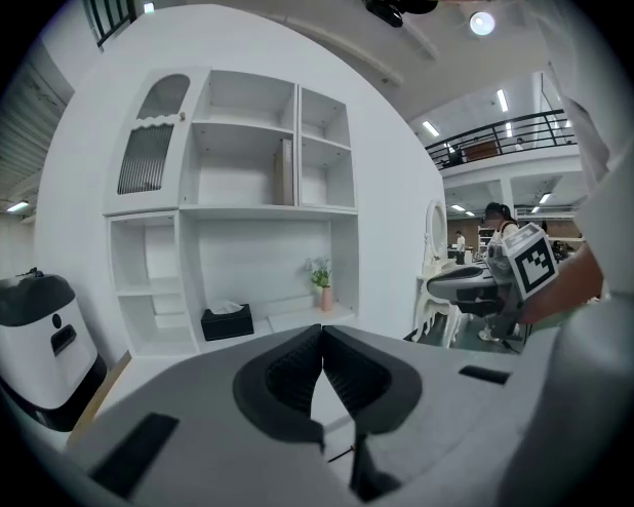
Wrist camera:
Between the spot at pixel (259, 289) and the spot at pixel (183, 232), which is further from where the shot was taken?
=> the spot at pixel (259, 289)
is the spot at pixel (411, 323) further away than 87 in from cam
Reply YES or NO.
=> NO
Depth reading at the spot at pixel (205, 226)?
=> It's 23.9 in away.
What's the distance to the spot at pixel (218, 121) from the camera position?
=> 15.3 in from the camera.
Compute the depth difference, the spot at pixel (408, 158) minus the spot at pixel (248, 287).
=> My estimate is 22.1 in.
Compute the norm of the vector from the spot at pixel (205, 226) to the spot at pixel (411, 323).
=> I get 77.7 in.
